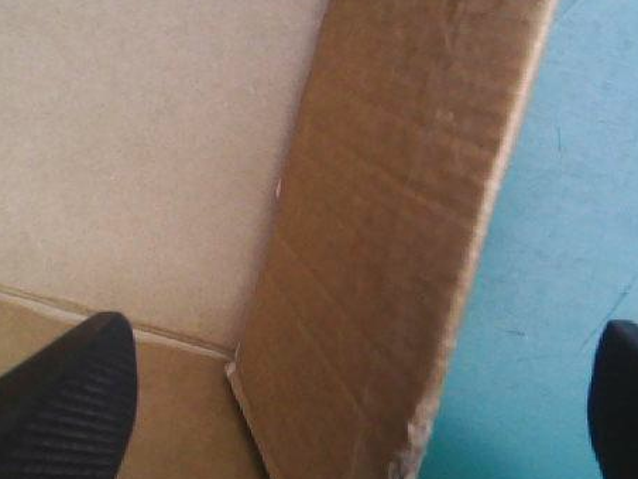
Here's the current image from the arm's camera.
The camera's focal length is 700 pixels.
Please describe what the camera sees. The camera looks down into part of an empty brown cardboard box, with its side wall running up the middle of the view. To the right of the wall is a blue-green surface with a few dark scratches. Dark gripper fingers show at the lower left and lower right edges.
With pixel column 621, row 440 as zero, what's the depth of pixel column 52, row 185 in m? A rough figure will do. 0.13
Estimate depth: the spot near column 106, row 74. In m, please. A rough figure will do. 0.23
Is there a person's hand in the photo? No, there isn't.
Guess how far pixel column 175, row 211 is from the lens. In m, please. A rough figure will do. 0.24
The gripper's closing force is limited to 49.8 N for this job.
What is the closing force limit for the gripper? The closing force limit is 49.8 N.
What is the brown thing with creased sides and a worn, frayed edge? It is an open cardboard box.
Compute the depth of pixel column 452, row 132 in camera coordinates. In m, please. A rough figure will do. 0.14
